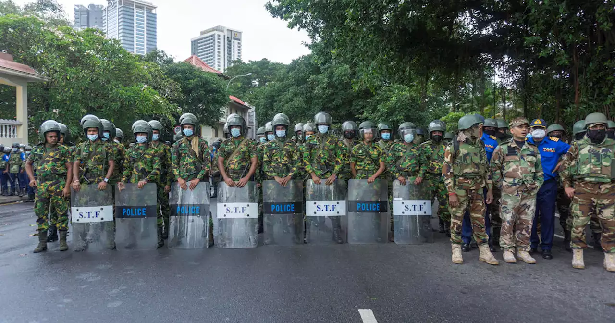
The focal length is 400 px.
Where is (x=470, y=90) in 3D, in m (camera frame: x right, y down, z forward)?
(5.34, -2.32, 13.13)

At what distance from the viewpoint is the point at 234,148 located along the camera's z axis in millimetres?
6480

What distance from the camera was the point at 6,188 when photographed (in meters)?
14.5

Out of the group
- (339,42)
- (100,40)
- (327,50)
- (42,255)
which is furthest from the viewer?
(100,40)

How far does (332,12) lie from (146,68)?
42.9ft

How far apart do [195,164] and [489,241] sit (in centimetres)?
472

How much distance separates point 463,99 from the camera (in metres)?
13.9

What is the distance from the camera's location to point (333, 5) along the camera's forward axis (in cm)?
982

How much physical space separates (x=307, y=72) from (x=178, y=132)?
652 inches

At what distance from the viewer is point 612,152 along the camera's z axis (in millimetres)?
5117

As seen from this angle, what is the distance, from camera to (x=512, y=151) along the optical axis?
543cm

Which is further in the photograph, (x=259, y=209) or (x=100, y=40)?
(x=100, y=40)

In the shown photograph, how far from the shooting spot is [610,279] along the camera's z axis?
4723 millimetres

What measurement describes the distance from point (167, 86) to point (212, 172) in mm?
17389

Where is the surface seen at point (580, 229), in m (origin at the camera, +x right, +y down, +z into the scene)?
(3.54, 0.88, 5.20)

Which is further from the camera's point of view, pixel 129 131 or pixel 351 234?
pixel 129 131

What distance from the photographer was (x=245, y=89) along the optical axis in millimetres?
56312

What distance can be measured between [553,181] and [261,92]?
98.4ft

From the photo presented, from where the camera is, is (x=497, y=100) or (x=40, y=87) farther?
(x=40, y=87)

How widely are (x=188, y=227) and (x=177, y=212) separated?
28 cm

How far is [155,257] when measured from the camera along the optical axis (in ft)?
18.7

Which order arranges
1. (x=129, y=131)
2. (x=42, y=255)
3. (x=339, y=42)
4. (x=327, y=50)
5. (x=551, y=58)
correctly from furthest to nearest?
(x=129, y=131), (x=327, y=50), (x=339, y=42), (x=551, y=58), (x=42, y=255)

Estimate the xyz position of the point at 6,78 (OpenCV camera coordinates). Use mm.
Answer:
(-11817, -3278, 15742)
